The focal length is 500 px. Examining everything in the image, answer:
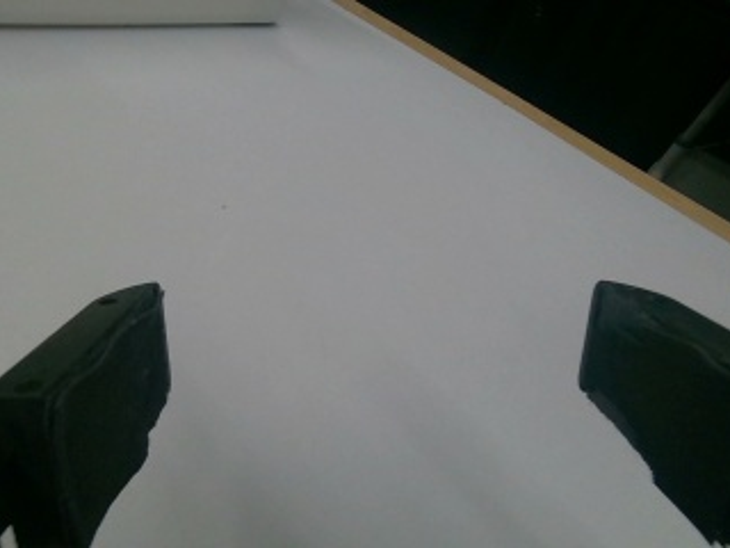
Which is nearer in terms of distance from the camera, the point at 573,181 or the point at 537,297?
the point at 537,297

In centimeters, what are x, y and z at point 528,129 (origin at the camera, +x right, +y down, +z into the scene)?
(13.0, -11.6, 40.5)

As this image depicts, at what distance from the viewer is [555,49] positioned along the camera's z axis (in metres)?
1.58

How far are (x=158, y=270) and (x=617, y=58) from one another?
5.882 feet

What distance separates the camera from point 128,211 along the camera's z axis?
20.4cm

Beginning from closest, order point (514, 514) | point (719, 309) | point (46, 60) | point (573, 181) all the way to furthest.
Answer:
point (514, 514) → point (46, 60) → point (719, 309) → point (573, 181)

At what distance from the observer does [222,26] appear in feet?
1.24

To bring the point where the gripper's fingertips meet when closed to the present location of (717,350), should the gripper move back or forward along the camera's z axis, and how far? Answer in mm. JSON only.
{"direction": "back", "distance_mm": 41}

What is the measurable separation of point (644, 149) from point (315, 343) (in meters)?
1.73

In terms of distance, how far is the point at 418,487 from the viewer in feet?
0.52

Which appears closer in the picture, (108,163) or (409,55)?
(108,163)

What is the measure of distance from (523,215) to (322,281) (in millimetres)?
150

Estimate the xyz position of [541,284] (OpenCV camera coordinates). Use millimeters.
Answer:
(89, 5, 256)

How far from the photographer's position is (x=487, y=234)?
275 mm

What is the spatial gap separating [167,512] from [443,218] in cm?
19.7

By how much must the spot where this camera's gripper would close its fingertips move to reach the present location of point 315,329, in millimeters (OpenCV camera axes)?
(-20, 15, 77)

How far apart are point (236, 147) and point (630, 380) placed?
22.8 centimetres

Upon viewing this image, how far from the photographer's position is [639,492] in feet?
0.60

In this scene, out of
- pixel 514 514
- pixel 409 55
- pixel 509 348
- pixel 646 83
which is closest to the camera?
pixel 514 514

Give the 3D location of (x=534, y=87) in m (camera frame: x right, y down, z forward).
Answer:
(0.559, -0.616, 1.675)

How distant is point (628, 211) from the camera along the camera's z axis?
349 millimetres

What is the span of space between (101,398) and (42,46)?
0.30 m

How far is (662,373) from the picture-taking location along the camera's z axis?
0.259ft

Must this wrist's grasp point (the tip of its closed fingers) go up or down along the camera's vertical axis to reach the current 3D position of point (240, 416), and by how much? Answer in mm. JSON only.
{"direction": "down", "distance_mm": 39}

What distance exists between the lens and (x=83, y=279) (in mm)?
173

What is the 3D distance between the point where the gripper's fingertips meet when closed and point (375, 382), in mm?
76

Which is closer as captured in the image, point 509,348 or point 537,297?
point 509,348
